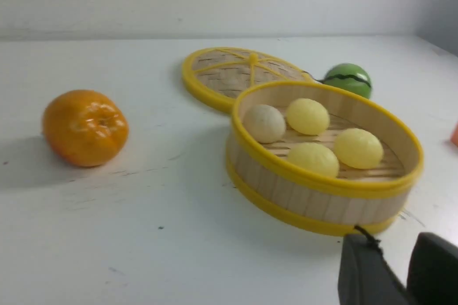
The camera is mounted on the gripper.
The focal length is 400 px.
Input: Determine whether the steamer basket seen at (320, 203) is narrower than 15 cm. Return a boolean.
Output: false
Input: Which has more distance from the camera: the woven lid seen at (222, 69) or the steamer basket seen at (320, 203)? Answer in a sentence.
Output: The woven lid is the farther one.
